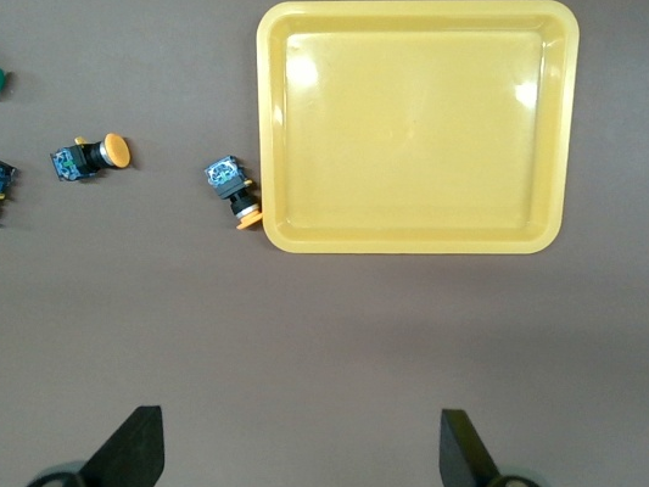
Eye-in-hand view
camera depth of the spot at pixel (x=108, y=39)	53 cm
yellow tray (x, y)	(x=268, y=126)
